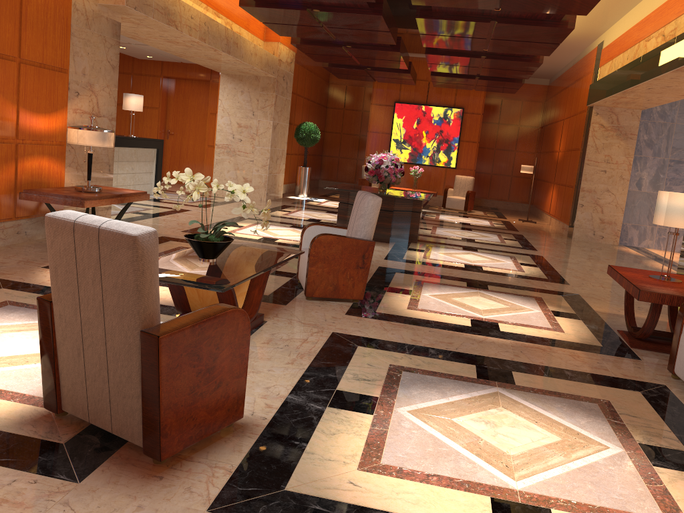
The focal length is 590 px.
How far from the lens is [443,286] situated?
6323 millimetres

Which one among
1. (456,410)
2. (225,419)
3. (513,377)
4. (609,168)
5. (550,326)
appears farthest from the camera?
(609,168)

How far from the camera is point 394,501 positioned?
2.31 m

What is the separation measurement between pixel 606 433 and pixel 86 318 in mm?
2638

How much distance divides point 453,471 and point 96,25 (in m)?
6.65

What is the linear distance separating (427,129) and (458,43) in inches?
285

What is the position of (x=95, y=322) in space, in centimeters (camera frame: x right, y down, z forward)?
(-99, 36, 238)

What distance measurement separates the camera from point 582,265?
8875 mm

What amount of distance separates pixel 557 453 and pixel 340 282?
262cm

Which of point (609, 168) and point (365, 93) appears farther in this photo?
point (365, 93)

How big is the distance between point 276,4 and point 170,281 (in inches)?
256

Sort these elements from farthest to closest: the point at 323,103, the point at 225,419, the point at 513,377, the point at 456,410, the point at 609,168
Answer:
the point at 323,103, the point at 609,168, the point at 513,377, the point at 456,410, the point at 225,419

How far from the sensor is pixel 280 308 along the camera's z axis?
4.82 m

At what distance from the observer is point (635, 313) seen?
6.03m

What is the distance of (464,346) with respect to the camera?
14.3 feet

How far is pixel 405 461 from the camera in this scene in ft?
8.60

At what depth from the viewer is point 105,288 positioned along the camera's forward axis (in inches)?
90.7

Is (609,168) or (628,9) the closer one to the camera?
(628,9)

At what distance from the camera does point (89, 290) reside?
236 cm

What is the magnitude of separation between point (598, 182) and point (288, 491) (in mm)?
11322

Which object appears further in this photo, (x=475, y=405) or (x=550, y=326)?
(x=550, y=326)

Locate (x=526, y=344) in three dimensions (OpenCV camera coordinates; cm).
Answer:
(142, 86, 457)

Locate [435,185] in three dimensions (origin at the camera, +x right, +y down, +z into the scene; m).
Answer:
(2.72, -1.39, 17.28)
